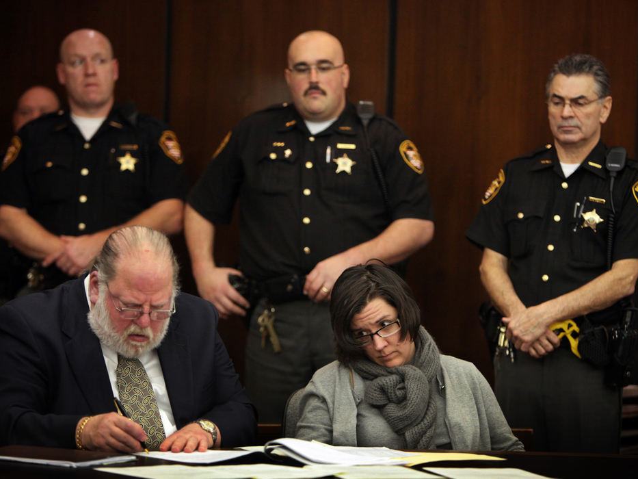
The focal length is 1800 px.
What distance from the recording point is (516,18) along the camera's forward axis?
29.0ft

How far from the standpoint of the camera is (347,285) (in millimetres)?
5582

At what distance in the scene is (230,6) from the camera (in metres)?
9.95

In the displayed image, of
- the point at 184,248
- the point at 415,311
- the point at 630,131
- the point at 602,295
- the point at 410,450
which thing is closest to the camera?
the point at 410,450

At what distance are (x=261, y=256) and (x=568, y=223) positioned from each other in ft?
4.80

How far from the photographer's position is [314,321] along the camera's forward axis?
25.2ft

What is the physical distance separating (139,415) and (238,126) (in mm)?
3434

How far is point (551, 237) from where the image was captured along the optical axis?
713 cm

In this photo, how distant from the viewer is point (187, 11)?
10.2 meters

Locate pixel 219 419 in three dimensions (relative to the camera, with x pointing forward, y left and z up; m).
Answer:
(5.17, 0.28, -0.52)

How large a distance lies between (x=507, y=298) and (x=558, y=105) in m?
0.81

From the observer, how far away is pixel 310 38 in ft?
26.2

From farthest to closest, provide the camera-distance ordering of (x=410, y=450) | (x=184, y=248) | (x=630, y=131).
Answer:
1. (x=184, y=248)
2. (x=630, y=131)
3. (x=410, y=450)

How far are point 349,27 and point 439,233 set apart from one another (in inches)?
47.6

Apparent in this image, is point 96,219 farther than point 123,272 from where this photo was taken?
Yes

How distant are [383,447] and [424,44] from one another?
15.0 ft

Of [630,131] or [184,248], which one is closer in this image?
[630,131]

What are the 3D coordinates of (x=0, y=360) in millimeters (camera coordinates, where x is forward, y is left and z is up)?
(4952, 877, -332)

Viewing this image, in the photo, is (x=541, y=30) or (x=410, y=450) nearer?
(x=410, y=450)

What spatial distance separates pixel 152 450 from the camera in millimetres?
4924

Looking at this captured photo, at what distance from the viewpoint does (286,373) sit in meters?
7.75

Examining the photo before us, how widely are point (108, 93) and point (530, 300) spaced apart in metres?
2.71

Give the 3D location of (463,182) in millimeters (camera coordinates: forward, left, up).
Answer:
(9076, -728, 288)
